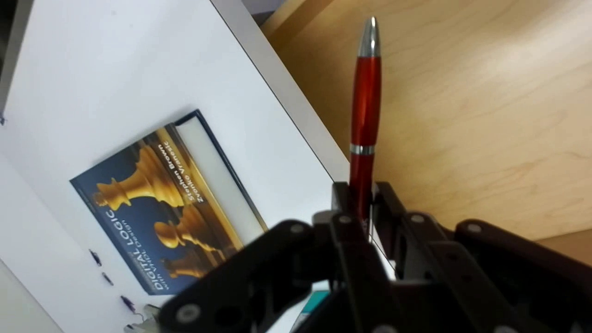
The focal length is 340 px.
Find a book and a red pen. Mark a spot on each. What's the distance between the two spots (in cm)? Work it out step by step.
Book: at (163, 193), depth ≈ 35.7 cm
Red pen: at (366, 81), depth ≈ 14.1 cm
Difference across the image ≈ 18.2 cm
Depth difference = 35.7 − 14.1 = 21.6 cm
Straight-line distance = √(difference across the image² + depth difference²) = √(18.2² + 21.6²) = 28.2 cm
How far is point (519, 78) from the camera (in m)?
0.33
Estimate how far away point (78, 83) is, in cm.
41.1
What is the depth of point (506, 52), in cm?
32.3
